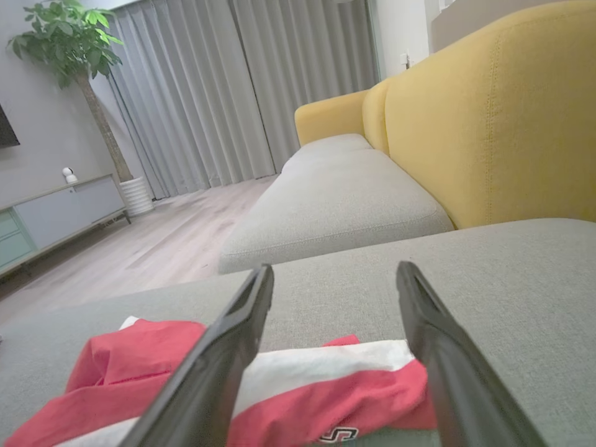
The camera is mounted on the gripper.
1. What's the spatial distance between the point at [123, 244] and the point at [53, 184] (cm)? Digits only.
104.7
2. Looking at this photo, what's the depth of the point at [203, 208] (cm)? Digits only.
302.5
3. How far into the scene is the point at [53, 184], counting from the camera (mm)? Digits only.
2838
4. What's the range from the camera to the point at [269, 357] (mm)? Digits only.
203
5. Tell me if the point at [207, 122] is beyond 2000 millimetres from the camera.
Yes
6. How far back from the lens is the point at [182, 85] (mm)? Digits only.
3750
